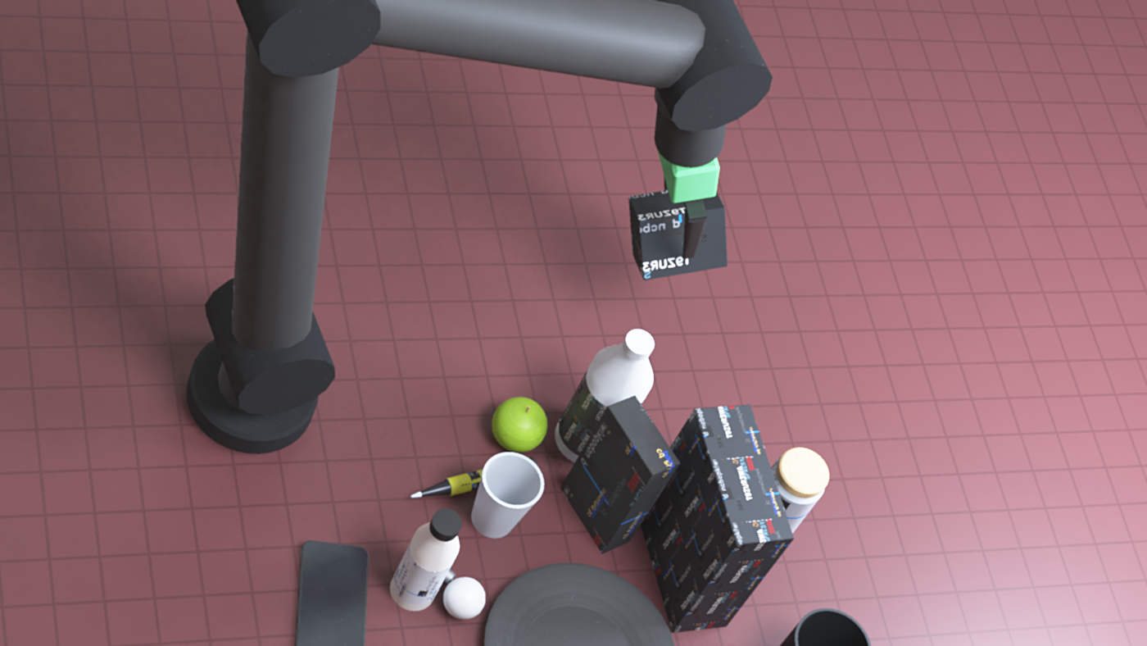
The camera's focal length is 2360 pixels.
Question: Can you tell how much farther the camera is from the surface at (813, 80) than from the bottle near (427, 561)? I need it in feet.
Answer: 2

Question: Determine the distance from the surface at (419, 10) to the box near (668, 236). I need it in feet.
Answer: 2

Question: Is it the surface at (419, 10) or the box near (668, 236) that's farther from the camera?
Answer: box near (668, 236)

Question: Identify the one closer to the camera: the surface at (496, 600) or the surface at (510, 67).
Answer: surface at (496, 600)

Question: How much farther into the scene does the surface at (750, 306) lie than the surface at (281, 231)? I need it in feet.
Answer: 2

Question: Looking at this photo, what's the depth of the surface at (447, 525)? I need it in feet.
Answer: 8

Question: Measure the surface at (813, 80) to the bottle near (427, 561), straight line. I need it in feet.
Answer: 3

